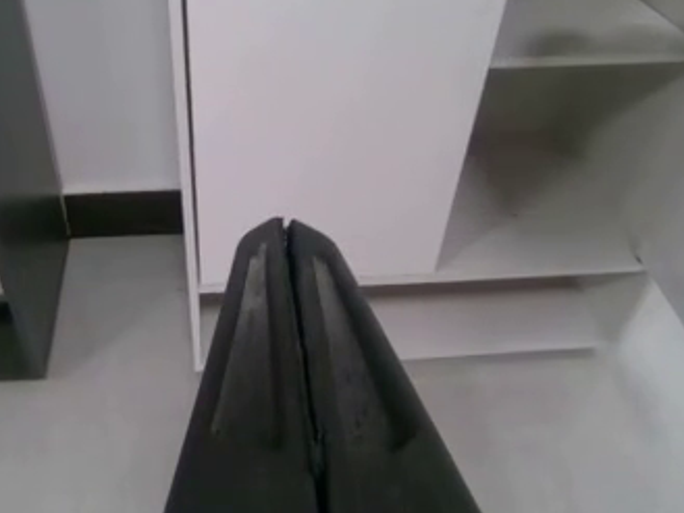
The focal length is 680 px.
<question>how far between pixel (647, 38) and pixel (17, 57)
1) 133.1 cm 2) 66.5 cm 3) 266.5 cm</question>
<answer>2</answer>
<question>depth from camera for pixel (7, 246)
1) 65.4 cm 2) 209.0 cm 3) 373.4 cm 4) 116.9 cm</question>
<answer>1</answer>
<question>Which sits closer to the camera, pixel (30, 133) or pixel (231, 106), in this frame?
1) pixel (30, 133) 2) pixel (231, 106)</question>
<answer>2</answer>
